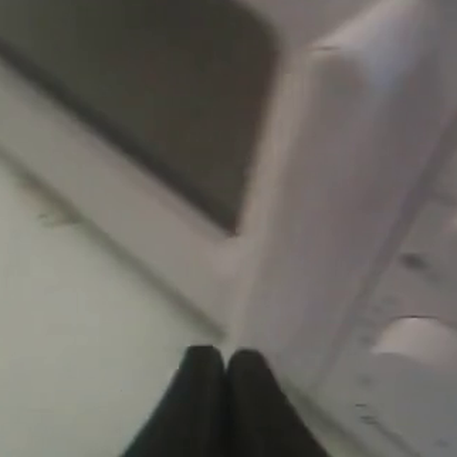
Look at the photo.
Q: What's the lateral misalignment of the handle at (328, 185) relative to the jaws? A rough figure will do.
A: 28 millimetres to the right
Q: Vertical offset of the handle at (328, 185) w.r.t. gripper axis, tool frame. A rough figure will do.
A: 14 millimetres up
